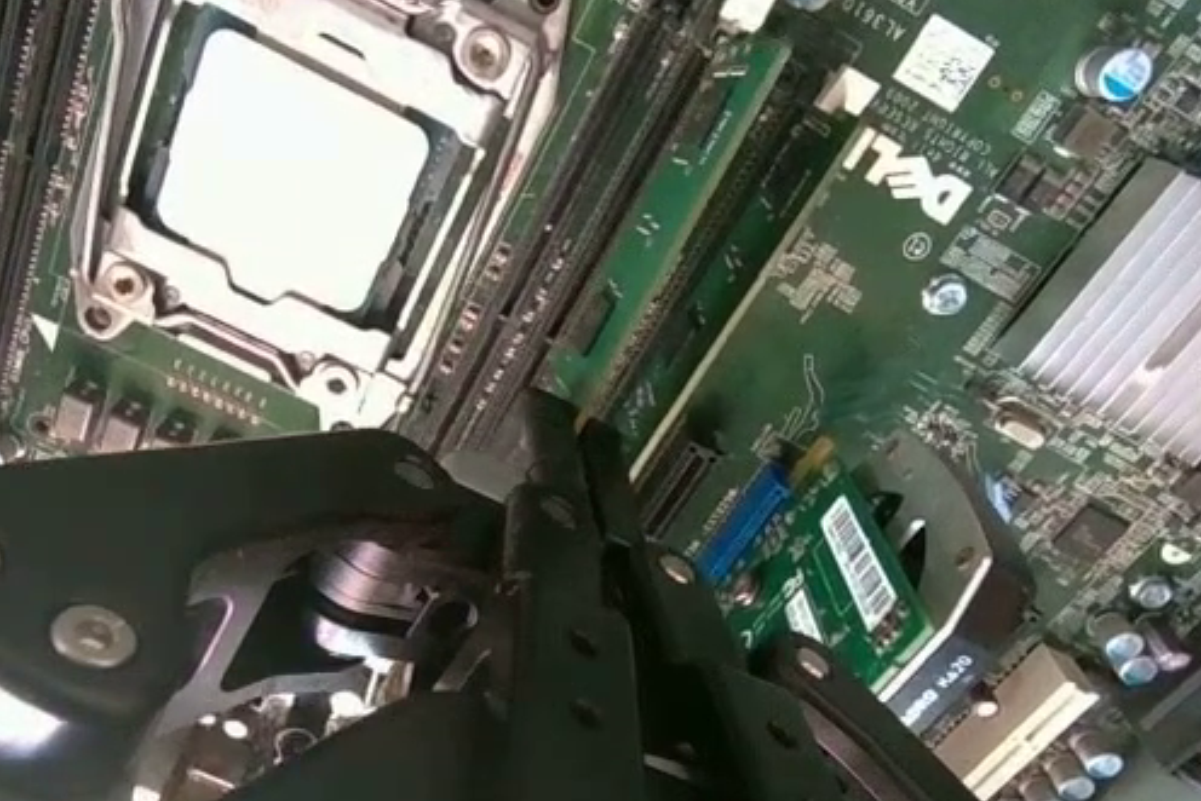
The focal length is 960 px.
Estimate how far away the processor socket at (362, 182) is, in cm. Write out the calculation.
Actual size: about 7.7 cm
Opposite edges: (101, 133), (505, 209)
Size in pixels = sqrt((505 - 101)^2 + (209 - 133)^2) = 411 px
Distance = focal length * actual size / size in pixels = 960 * 7.7 / 411 = 18.0 cm
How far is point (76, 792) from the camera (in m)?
0.07
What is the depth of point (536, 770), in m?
0.08
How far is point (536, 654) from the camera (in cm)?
9.1
